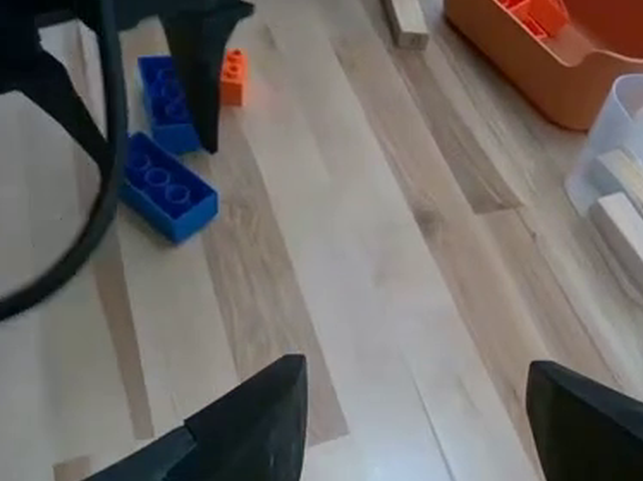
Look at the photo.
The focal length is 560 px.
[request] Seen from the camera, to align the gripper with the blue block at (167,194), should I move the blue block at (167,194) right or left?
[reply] right
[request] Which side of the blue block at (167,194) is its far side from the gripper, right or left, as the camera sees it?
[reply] left
